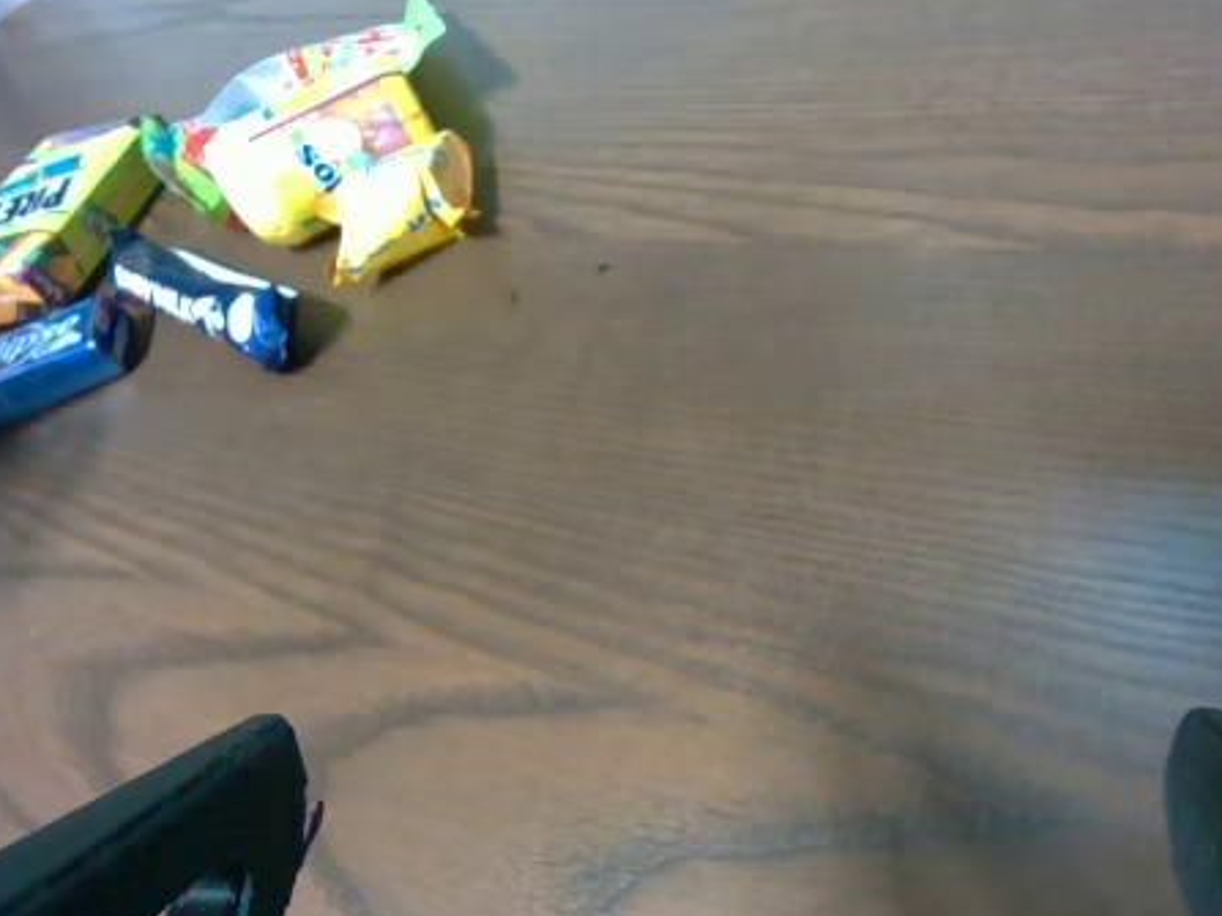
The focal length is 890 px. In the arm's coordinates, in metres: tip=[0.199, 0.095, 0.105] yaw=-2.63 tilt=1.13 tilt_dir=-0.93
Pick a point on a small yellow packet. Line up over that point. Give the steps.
Small yellow packet: at (405, 211)
Going straight down, the gripper lands: below the image
Error right in the image ~ -0.160 m
Error up in the image ~ 0.275 m
Image right, in the arm's axes = (cos(yaw), sin(yaw)) = (cos(-2.63), sin(-2.63)) = (-0.872, -0.490)
Image up, in the arm's axes = (-sin(yaw), cos(yaw)) = (0.490, -0.872)
Move = error right * image right + error up * image up = -0.160 * (-0.872, -0.490) + 0.275 * (0.490, -0.872) = (0.274, -0.161) m
Target = tip + move = (0.199, 0.095) + (0.274, -0.161) = (0.473, -0.066) m
Distance to move = sqrt(0.274**2 + (-0.161)**2) = 0.318 m
Already lined up (within 0.02 m)? 0.318 >= 0.02, so no
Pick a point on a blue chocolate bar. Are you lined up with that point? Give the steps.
Blue chocolate bar: at (64, 354)
Going straight down, the gripper lands: below the image
Error right in the image ~ -0.319 m
Error up in the image ~ 0.237 m
Image right, in the arm's axes = (cos(yaw), sin(yaw)) = (cos(-2.63), sin(-2.63)) = (-0.872, -0.490)
Image up, in the arm's axes = (-sin(yaw), cos(yaw)) = (0.490, -0.872)
Move = error right * image right + error up * image up = -0.319 * (-0.872, -0.490) + 0.237 * (0.490, -0.872) = (0.394, -0.050) m
Target = tip + move = (0.199, 0.095) + (0.394, -0.050) = (0.593, 0.045) m
Distance to move = sqrt(0.394**2 + (-0.050)**2) = 0.397 m
Lined up (within 0.02 m)? 0.397 >= 0.02, so no
